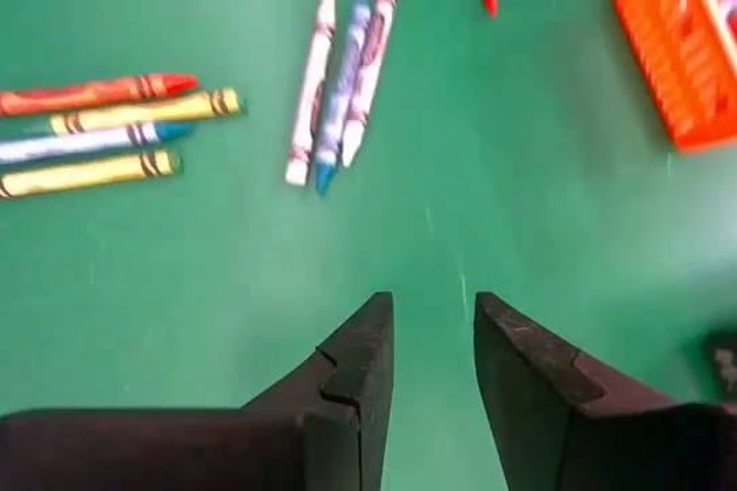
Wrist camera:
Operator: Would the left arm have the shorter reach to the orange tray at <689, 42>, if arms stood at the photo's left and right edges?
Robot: No
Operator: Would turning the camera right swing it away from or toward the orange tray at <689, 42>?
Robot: Toward
